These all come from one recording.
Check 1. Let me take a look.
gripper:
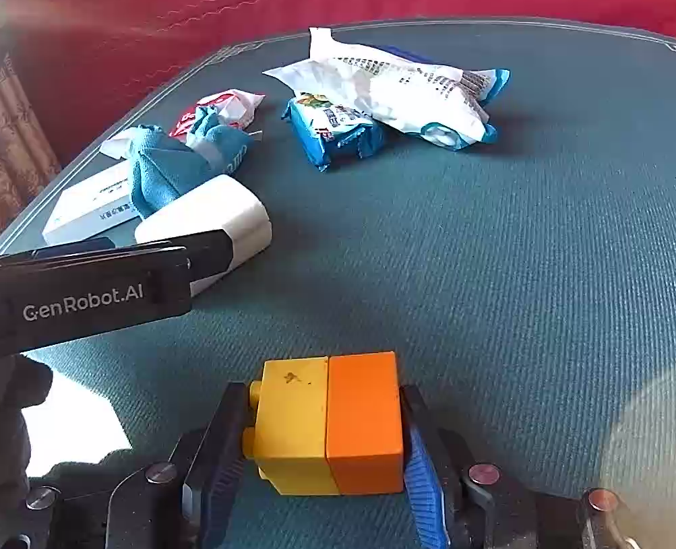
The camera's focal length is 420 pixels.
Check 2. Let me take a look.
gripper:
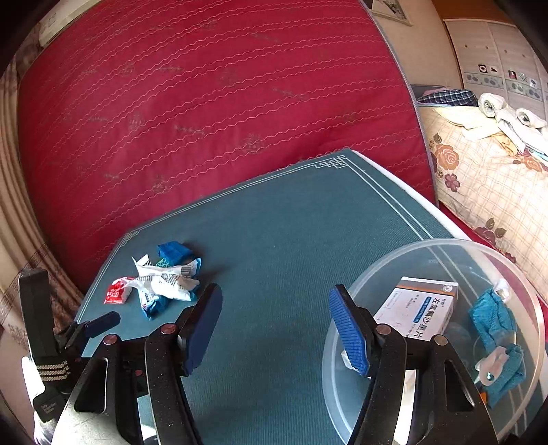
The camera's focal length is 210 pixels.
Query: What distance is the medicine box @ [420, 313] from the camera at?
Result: Around 12.4 cm.
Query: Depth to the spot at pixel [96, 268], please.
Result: Approximately 67.0 cm.
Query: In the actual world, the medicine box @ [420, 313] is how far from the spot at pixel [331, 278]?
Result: ~11.8 cm
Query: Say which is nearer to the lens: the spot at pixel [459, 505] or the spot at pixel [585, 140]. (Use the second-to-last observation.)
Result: The spot at pixel [459, 505] is closer to the camera.
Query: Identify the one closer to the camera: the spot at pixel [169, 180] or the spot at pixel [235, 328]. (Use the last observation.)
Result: The nearer one is the spot at pixel [235, 328].
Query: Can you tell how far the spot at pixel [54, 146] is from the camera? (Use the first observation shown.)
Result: Depth: 83.7 cm.
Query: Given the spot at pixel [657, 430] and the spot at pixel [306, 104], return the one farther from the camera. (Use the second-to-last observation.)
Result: It's the spot at pixel [306, 104].
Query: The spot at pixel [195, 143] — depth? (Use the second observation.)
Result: I'd say 56.2 cm.
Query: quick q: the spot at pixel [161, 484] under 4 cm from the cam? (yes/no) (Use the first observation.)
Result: No.
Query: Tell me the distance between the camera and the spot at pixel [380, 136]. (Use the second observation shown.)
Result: 58.9 cm or so.
